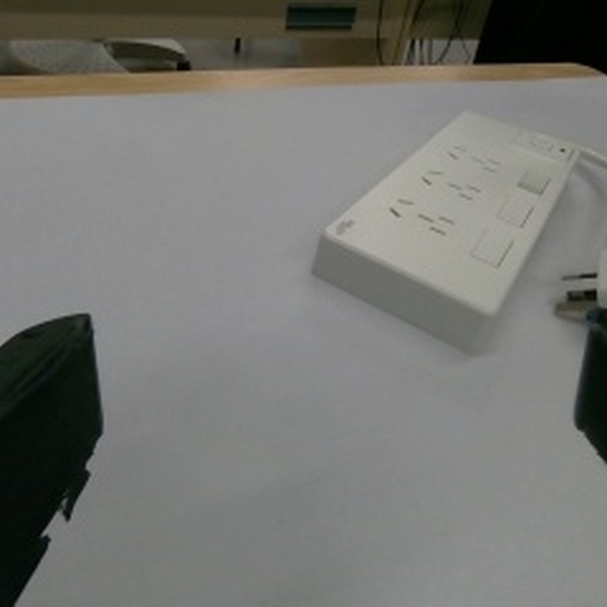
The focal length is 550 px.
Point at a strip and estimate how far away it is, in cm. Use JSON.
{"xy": [446, 226], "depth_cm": 27.2}
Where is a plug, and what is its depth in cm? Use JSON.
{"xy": [603, 279], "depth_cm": 24.7}
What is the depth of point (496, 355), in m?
0.243
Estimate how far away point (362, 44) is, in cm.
165.8
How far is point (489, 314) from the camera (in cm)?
22.8
